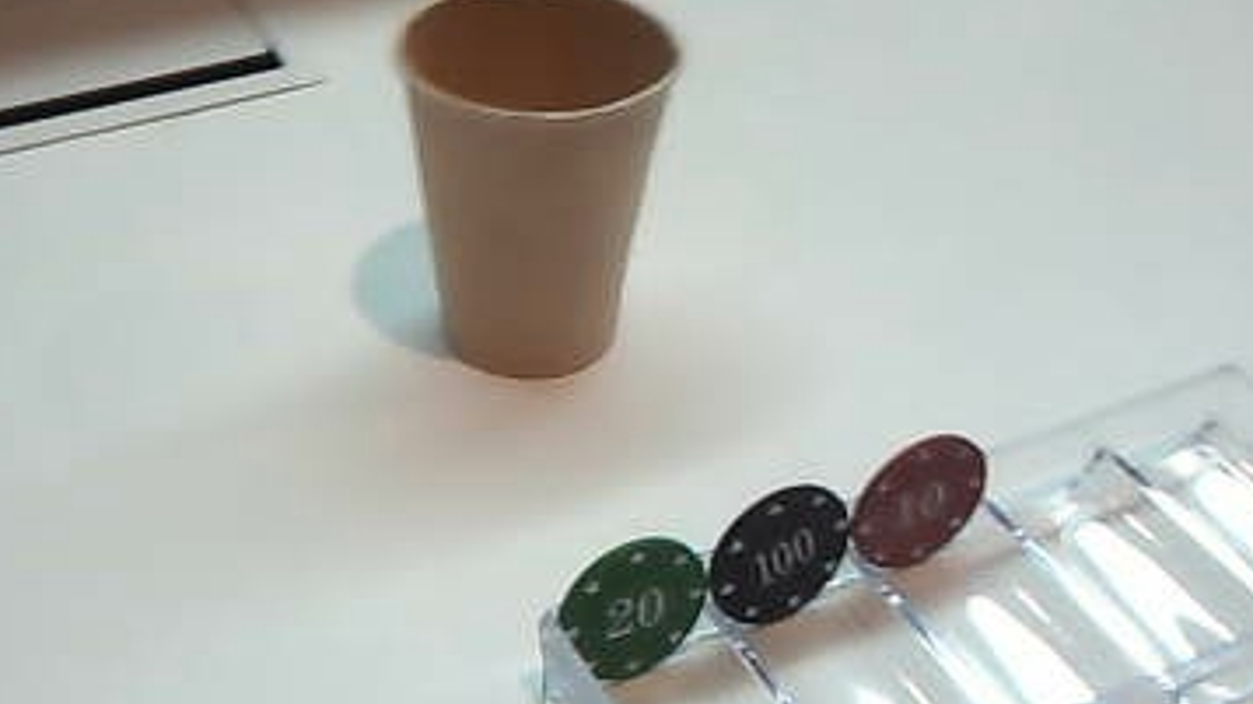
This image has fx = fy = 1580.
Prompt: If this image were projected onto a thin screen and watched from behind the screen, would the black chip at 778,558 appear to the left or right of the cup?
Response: Left

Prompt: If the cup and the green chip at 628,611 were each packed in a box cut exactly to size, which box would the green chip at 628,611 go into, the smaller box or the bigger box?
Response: The smaller box

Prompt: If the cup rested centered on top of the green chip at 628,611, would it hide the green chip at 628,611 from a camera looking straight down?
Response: Yes

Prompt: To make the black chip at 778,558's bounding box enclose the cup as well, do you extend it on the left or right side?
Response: Left

